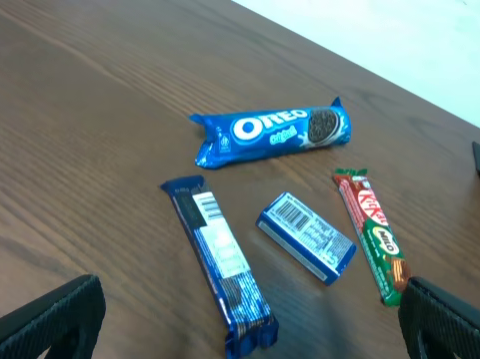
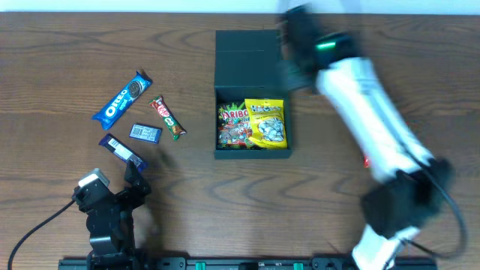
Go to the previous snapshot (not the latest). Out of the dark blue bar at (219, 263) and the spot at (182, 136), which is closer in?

The dark blue bar at (219, 263) is closer.

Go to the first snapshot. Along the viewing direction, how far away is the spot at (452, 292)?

I'd say 11.2 inches.

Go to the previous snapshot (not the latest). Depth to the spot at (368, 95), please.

That's 19.5 inches.

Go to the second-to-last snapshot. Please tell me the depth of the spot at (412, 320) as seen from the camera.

About 3.4 inches from the camera.

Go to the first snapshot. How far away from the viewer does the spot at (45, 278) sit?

Looks like 8.1 inches.

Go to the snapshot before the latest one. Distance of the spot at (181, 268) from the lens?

Close to 9.2 inches.

